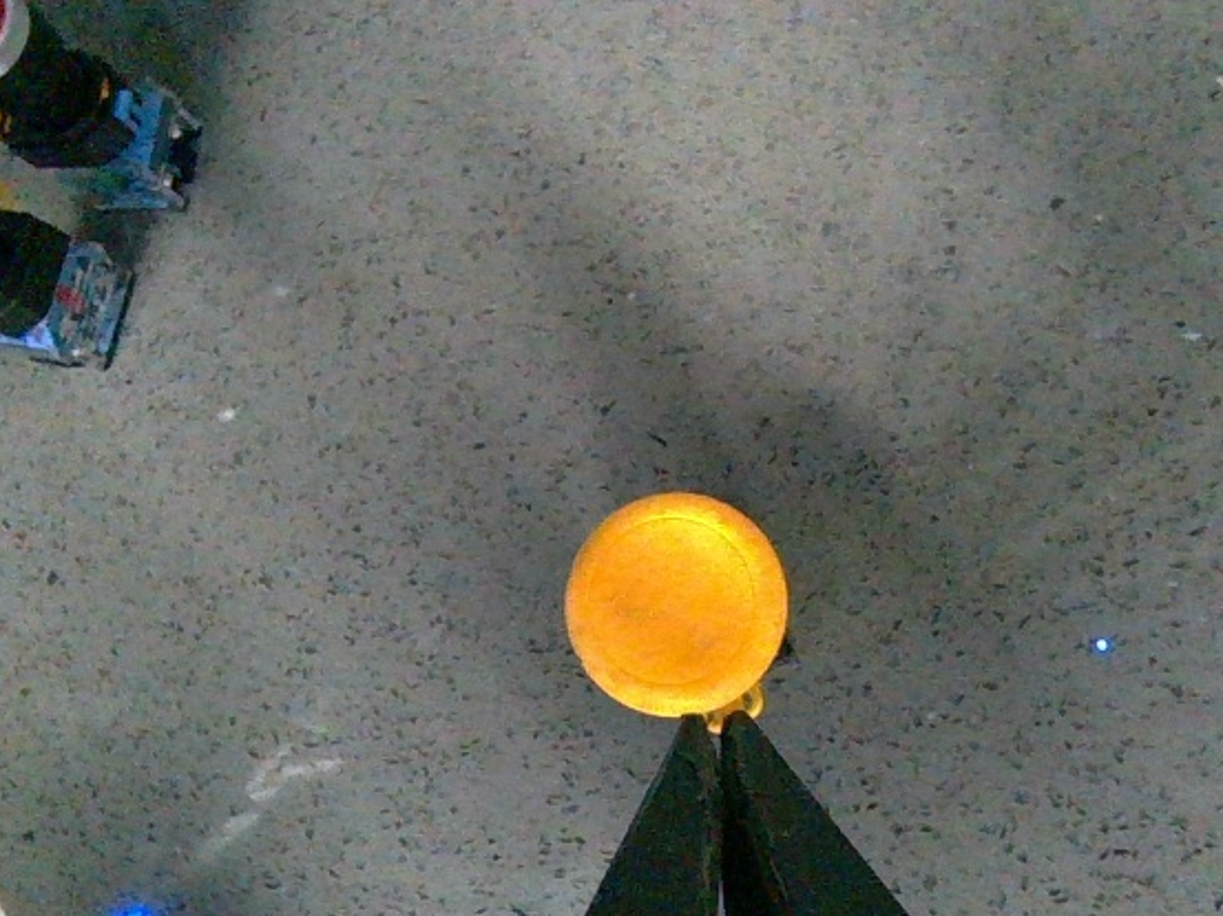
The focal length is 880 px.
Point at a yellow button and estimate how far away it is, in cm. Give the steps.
Position in the image: (677, 591)
Edge pixels: (676, 494), (676, 715)
Apparent size = 715 - 494 = 221 px
Physical size ≈ 3.5 cm
Distance from the camera = focal length × physical size / apparent size = 880 × 3.5 / 221 = 13.9 cm
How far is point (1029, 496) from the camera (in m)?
0.205
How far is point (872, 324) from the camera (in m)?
0.218
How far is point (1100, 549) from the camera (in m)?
0.200
